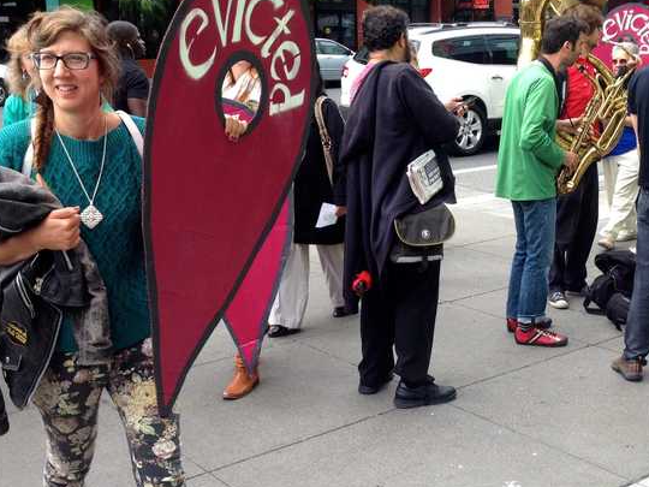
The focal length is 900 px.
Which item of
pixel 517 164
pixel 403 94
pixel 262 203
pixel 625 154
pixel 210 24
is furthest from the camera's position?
pixel 625 154

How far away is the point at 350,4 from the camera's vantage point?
3377 centimetres

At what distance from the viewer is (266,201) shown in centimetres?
236

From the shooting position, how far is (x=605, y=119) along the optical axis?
5504 mm

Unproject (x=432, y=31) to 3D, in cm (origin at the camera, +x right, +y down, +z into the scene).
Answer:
(155, -304, 1287)

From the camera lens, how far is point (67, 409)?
242 cm

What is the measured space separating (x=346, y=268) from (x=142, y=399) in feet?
6.01

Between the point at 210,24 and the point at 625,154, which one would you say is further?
the point at 625,154

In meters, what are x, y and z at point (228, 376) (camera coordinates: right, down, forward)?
(-0.48, 0.68, 4.56)

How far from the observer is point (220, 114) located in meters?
2.09

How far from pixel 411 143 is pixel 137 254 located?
5.68 ft

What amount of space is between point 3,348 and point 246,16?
1048 mm

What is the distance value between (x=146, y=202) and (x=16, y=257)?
1.70ft

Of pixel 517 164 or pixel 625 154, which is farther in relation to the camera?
pixel 625 154

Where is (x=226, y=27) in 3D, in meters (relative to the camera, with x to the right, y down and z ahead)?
(-0.23, -0.50, 2.06)

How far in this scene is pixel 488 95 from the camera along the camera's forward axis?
12575mm

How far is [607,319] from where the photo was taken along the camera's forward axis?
5326mm

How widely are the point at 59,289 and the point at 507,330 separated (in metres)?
3.39

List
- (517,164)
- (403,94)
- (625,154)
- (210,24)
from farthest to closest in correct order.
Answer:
1. (625,154)
2. (517,164)
3. (403,94)
4. (210,24)

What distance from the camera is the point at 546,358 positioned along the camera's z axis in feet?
15.5

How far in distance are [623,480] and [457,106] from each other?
2037 mm

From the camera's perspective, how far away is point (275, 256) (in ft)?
11.4

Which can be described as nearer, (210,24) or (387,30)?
(210,24)
